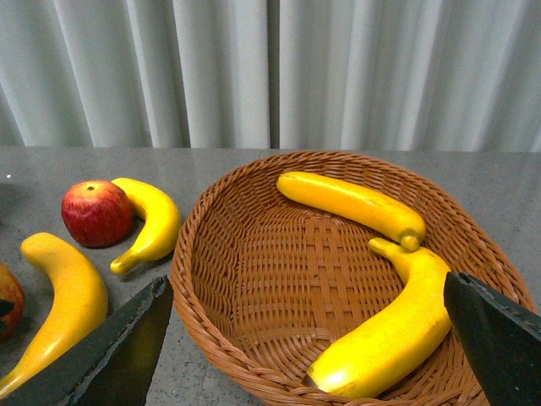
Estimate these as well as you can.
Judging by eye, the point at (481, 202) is 46 centimetres from the camera.
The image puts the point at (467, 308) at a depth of 9 centimetres.
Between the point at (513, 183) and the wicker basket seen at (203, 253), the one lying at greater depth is the point at (513, 183).
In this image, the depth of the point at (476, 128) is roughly 61 centimetres.
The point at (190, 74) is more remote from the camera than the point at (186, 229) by 28 centimetres.
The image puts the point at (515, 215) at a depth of 43 centimetres.
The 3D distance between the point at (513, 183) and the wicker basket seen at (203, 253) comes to 49 centimetres.
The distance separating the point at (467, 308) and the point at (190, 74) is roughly 58 centimetres.
